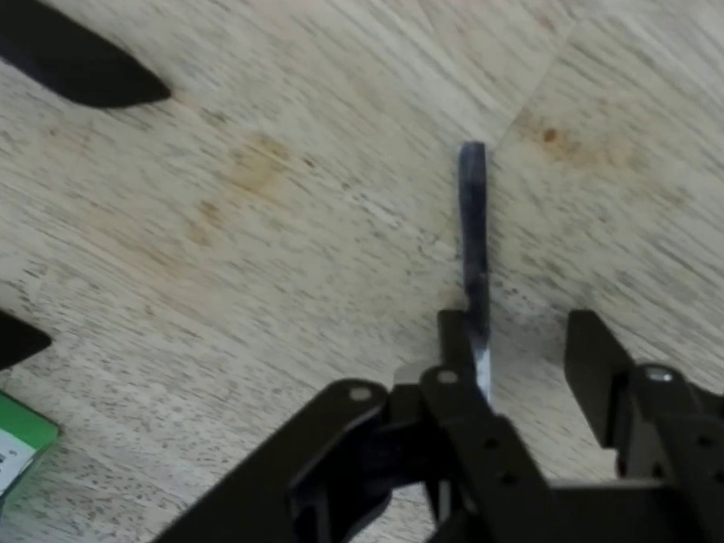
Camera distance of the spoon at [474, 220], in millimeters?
151 millimeters
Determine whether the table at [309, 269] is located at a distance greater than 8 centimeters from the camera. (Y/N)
Y
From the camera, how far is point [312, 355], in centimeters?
17.7 centimeters
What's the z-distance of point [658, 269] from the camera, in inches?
6.1 inches
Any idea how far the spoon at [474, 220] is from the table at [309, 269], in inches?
1.9 inches
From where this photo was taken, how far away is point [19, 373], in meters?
0.191 meters
